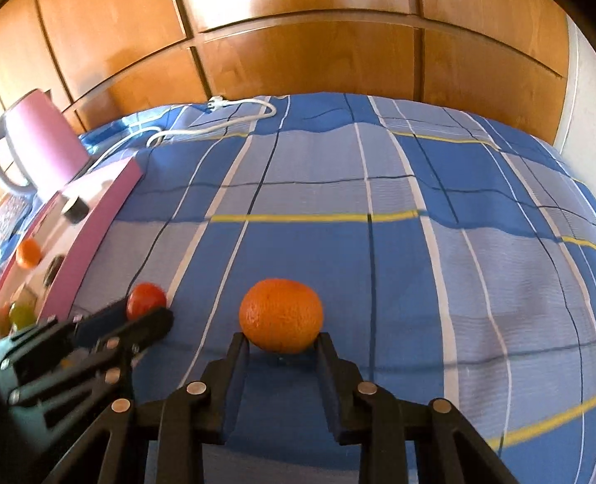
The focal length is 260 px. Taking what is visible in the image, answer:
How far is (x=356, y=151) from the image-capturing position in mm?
236

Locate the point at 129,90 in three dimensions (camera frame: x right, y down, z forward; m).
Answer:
(-0.343, -0.338, 0.381)

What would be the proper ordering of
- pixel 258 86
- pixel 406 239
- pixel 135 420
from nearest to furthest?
pixel 135 420, pixel 406 239, pixel 258 86

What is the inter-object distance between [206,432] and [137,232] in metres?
0.20

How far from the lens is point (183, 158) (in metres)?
0.27

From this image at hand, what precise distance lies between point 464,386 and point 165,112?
572 mm

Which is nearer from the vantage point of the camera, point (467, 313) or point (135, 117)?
point (467, 313)

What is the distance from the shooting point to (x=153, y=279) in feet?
0.53

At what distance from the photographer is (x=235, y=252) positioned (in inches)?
6.72

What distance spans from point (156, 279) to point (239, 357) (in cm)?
10.7

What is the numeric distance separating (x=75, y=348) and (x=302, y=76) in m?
0.47

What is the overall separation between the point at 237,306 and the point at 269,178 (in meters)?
0.13

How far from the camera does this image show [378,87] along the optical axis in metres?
0.37

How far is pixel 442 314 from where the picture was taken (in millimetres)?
120

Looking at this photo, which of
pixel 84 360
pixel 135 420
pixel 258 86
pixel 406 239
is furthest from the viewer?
pixel 258 86

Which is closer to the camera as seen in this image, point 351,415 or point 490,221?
point 351,415

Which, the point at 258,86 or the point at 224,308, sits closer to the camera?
the point at 224,308

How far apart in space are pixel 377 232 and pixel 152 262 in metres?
0.17

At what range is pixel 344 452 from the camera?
8.0cm

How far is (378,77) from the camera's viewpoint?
1.170 feet

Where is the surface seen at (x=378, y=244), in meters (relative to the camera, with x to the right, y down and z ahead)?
(0.052, 0.001, 0.159)

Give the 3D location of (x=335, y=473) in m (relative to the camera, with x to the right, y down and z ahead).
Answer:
(0.018, 0.096, 0.073)

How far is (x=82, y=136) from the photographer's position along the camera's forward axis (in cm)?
42.4
